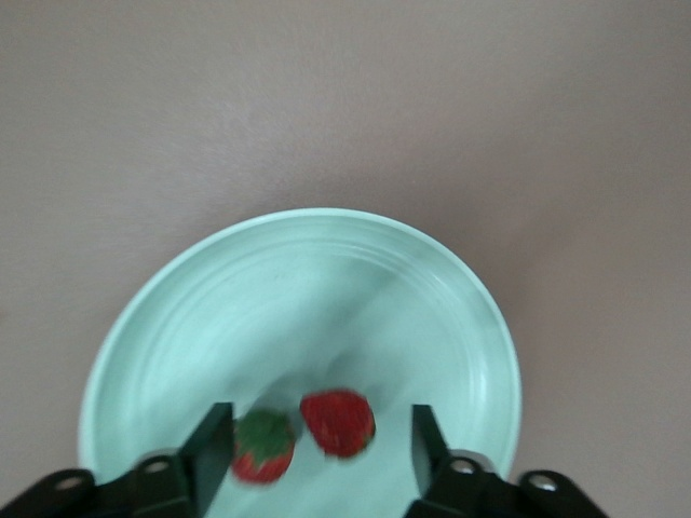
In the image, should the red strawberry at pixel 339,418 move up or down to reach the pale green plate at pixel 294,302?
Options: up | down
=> up
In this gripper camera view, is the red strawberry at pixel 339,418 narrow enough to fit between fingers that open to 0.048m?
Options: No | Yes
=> Yes
